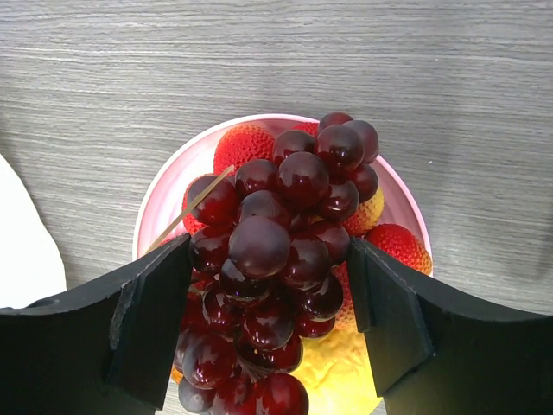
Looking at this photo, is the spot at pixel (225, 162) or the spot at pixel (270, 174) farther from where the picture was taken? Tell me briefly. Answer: Probably the spot at pixel (225, 162).
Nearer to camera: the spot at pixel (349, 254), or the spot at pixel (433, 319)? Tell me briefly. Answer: The spot at pixel (433, 319).
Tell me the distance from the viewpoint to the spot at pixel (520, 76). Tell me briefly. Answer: Close to 20.3 cm.
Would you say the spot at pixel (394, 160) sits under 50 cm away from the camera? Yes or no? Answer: yes
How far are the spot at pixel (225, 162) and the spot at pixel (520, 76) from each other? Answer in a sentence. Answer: My estimate is 18.6 cm.
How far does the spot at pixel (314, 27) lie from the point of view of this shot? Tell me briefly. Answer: Depth: 22.4 cm.
